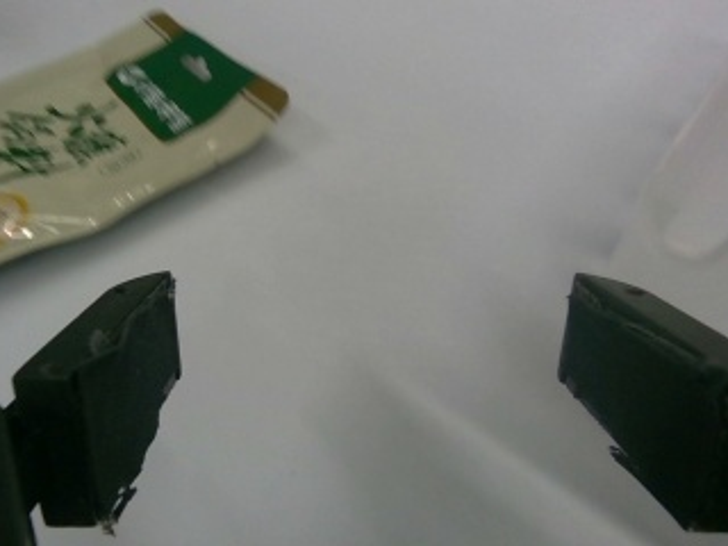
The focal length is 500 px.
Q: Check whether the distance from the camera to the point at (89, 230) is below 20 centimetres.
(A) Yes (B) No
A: A
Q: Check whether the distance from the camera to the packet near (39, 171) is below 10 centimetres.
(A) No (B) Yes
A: A
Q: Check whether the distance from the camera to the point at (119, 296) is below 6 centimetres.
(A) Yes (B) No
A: B
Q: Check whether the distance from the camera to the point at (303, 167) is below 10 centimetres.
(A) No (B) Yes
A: A
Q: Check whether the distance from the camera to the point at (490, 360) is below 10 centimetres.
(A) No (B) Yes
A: A
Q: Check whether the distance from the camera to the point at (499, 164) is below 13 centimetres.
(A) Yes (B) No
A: B
